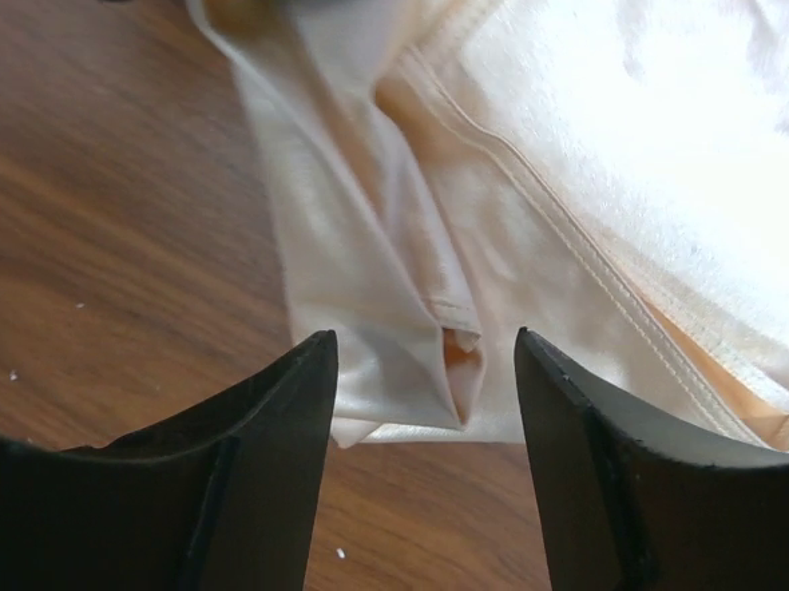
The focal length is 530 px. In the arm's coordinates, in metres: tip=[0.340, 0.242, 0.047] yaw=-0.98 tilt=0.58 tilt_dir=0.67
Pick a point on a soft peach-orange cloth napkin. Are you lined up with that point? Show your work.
Soft peach-orange cloth napkin: at (633, 123)
Spot straight below the gripper: (428, 312)
Gap right in the image ~ 0.063 m
Gap up in the image ~ 0.059 m
Image right, in the arm's axes = (cos(yaw), sin(yaw)) = (cos(-0.98), sin(-0.98)) = (0.557, -0.830)
Image up, in the arm's axes = (-sin(yaw), cos(yaw)) = (0.830, 0.557)
Move = gap right * image right + gap up * image up = 0.063 * (0.557, -0.830) + 0.059 * (0.830, 0.557) = (0.084, -0.019) m
Target = tip + move = (0.340, 0.242) + (0.084, -0.019) = (0.424, 0.223) m
Distance to move = sqrt(0.084**2 + (-0.019)**2) = 0.086 m
Lined up (within 0.02 m)? 0.086 >= 0.02, so no
